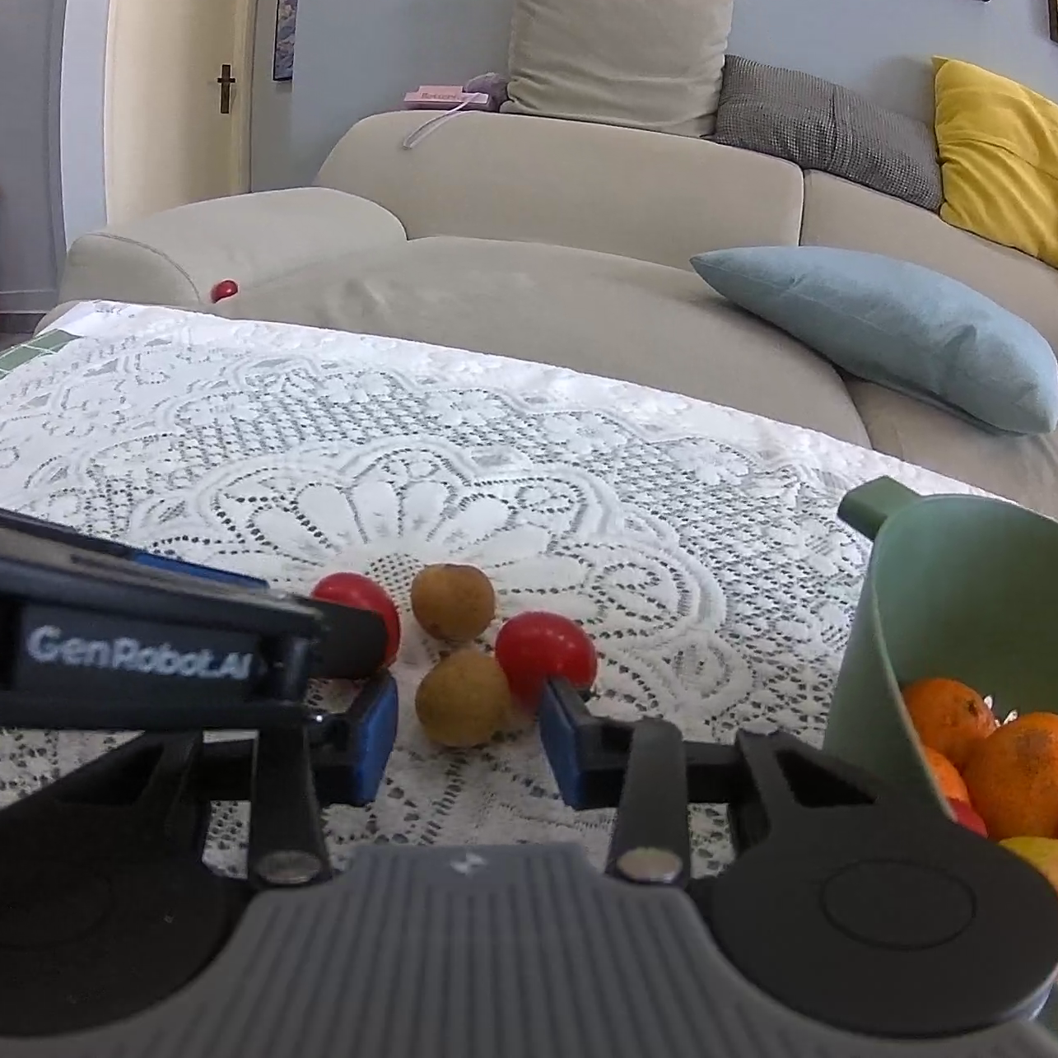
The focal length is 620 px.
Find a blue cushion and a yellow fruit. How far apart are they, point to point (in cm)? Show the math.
Blue cushion: at (897, 323), depth ~ 48.6 cm
Yellow fruit: at (463, 699), depth ~ 16.6 cm
Offset across the image ~ 50.8 cm
Depth offset = 48.6 - 16.6 = 32.0 cm
Straight-line distance = sqrt(offset across the image**2 + depth offset**2) = sqrt(50.8**2 + 32.0**2) = 60.0 cm
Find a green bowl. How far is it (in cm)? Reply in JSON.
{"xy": [980, 591], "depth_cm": 15.9}
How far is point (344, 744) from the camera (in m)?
0.099
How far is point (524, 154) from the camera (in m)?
1.021
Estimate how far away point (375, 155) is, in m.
1.096
